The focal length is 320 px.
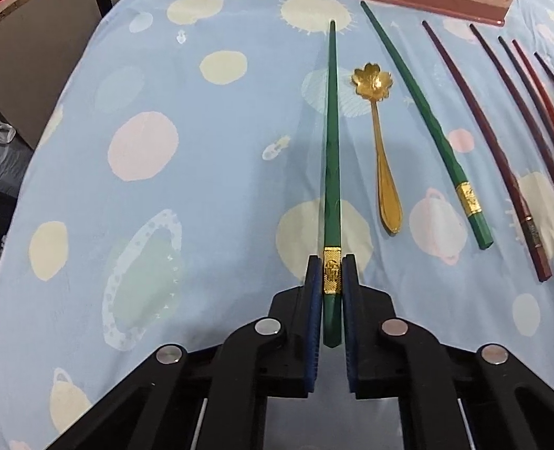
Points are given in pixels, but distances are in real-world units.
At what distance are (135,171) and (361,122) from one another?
13.7 cm

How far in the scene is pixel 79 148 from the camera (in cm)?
17.6

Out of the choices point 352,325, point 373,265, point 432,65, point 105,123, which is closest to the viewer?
point 352,325

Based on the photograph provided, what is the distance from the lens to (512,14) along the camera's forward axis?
244 millimetres

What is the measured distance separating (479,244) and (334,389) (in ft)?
0.352

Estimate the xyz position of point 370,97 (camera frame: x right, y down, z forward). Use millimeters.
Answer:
(59, -82, 190)

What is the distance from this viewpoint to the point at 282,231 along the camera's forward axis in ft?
0.515

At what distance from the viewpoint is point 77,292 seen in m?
0.142

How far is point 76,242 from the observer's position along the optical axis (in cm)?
15.2

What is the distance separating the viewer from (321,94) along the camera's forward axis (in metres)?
0.192

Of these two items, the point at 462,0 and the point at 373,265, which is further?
the point at 462,0

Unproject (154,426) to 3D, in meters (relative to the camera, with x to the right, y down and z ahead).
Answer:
(-0.024, 0.037, 0.048)

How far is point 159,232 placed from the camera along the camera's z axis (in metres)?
0.155

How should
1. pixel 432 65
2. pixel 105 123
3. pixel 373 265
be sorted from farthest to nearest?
pixel 432 65
pixel 105 123
pixel 373 265

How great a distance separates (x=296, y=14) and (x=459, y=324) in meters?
0.253

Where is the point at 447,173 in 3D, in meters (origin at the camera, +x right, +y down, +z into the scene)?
(0.100, -0.029, 0.169)

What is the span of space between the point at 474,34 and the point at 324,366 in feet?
0.999

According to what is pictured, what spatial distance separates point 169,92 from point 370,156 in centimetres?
13.4

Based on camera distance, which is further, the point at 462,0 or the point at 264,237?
the point at 462,0

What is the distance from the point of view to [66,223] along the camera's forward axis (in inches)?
6.15

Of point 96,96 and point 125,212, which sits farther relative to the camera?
point 96,96

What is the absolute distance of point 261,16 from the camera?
8.85 inches

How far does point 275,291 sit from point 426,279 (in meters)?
0.073
